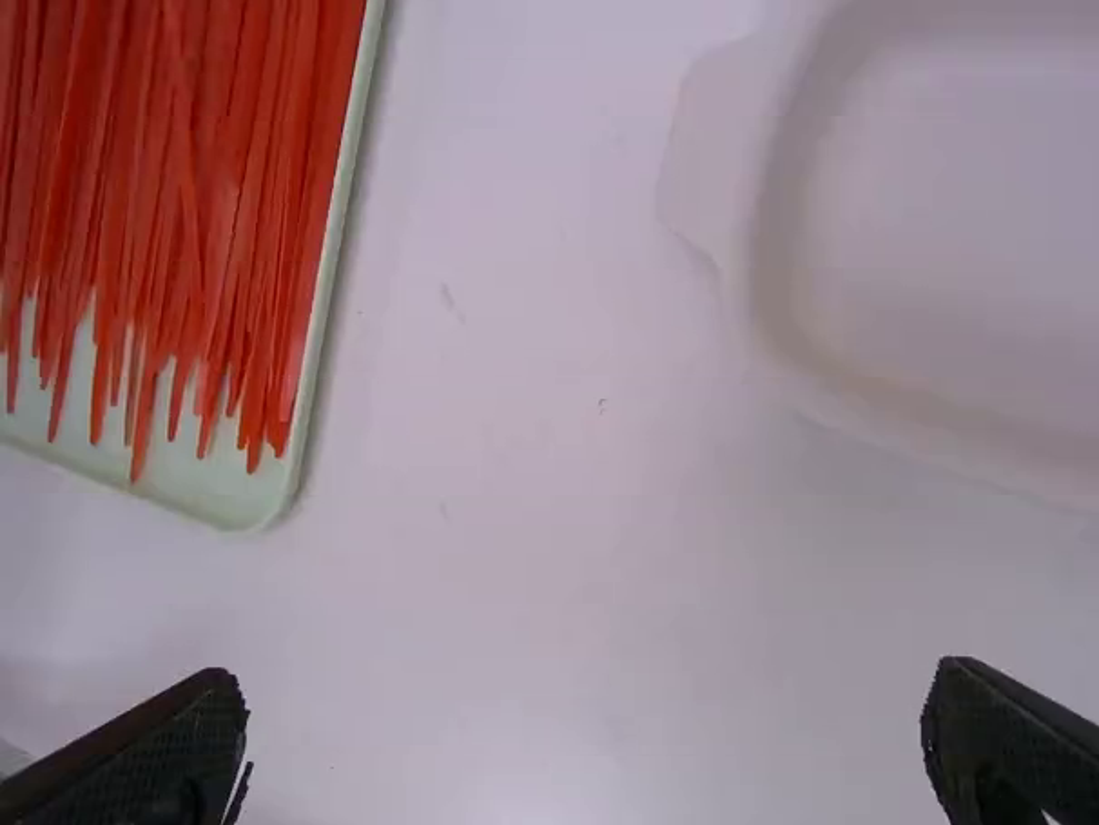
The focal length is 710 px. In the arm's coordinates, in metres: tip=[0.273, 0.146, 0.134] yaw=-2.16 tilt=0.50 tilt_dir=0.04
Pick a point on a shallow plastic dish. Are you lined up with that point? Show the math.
Shallow plastic dish: pixel (916, 182)
Going straight down, the gripper lands at: (733, 515)
Gap right in the image ≈ 0.059 m
Gap up in the image ≈ 0.112 m
Image right, in the arm's axes = (cos(yaw), sin(yaw)) = (cos(-2.16), sin(-2.16)) = (-0.556, -0.831)
Image up, in the arm's axes = (-sin(yaw), cos(yaw)) = (0.831, -0.556)
Move = gap right · image right + gap up · image up = 0.059 · (-0.556, -0.831) + 0.112 · (0.831, -0.556) = (0.060, -0.111) m
New position = tip + move = (0.273, 0.146) + (0.060, -0.111) = (0.333, 0.035) m
Length of the move = √(0.060² + (-0.111)²) = 0.126 m
Lined up (within 0.02 m)? 0.126 ≥ 0.02, so no
